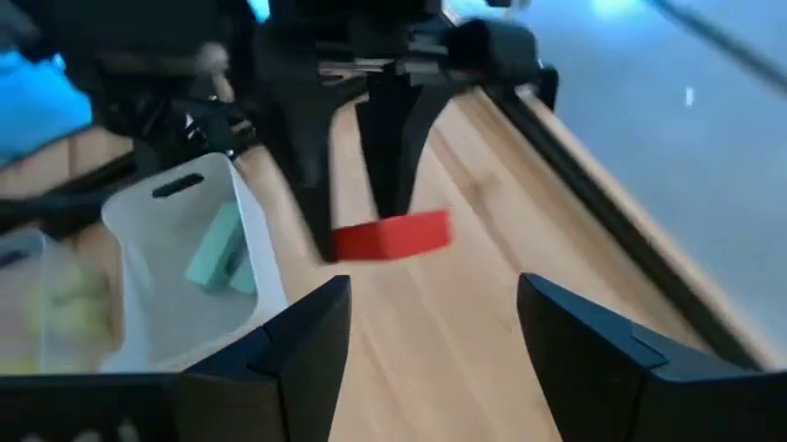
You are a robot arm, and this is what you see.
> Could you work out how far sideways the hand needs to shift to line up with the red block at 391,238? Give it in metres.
Left: 0.014 meters.
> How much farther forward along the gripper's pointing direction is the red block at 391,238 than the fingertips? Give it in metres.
0.033 meters.
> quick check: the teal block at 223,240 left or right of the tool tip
Left.
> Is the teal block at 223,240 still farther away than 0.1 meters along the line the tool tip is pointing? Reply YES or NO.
YES.
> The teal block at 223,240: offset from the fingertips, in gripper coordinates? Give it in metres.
Left: 0.202 meters / down: 0.113 meters / forward: 0.295 meters.
